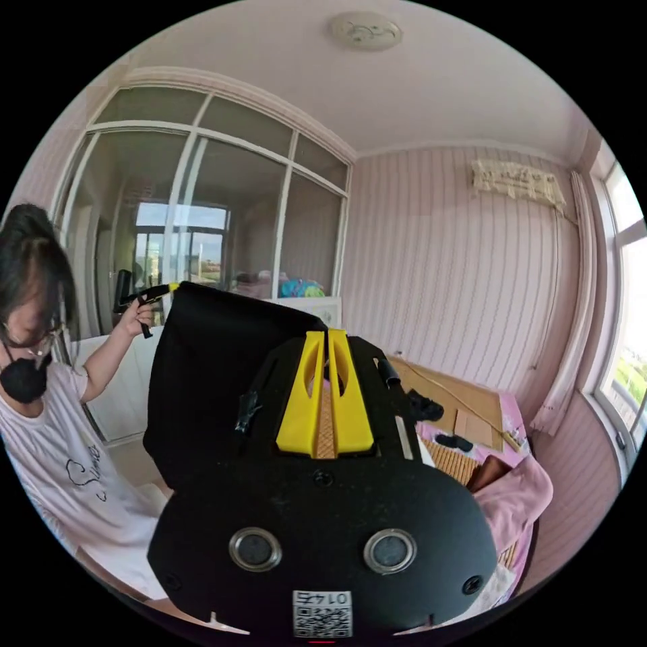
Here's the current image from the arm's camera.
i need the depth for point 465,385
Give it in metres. ~1.474 m.
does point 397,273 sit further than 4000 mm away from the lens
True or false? False.
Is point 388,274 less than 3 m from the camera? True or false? True.
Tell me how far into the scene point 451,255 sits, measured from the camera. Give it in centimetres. ~156.1 cm.
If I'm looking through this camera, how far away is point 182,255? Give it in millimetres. ~1197 mm.
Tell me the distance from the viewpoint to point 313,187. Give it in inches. ~72.2 in.
